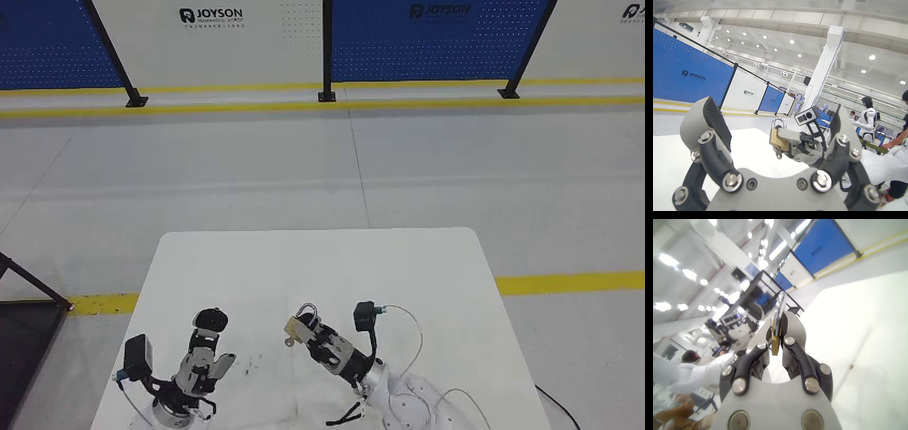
Q: The key at (778,154) is how far from the camera in m?
A: 0.29
Q: What's the length of the vector from the key at (778,154) to pixel (661,132) in m?
A: 1.66
Q: More than 8 metres between the camera and pixel (760,84)? Answer yes or no.
A: No.
Q: Not the pixel distance, the real one: how far is pixel (760,84) from pixel (744,126) in m?
A: 1.49
Q: Tell me the distance from the viewpoint to pixel (696,62). [m]
A: 1.91
Q: Tell me the distance from the viewpoint to pixel (661,132). [m]
A: 1.26
Q: Looking at this photo, would you say pixel (772,88) is nearer to the camera than pixel (657,115)? Answer yes or no.
A: No.
Q: Pixel (657,115) and pixel (696,62): distance in m?
A: 0.99
